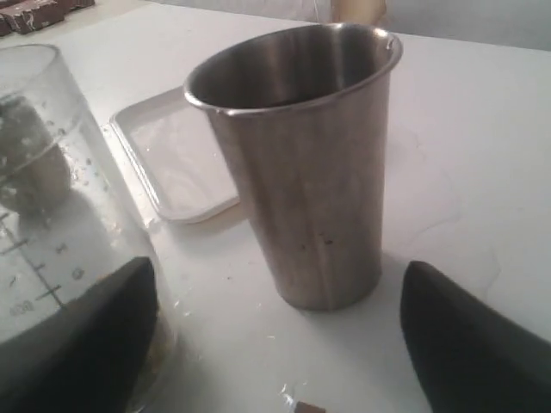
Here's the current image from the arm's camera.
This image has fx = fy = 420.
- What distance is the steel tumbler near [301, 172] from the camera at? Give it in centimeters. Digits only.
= 14.9
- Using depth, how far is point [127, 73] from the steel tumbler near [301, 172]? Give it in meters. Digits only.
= 0.571
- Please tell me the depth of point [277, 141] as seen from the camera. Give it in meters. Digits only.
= 0.140
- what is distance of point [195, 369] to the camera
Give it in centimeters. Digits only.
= 20.1
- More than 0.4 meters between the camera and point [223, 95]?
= No
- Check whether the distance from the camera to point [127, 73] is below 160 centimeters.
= Yes
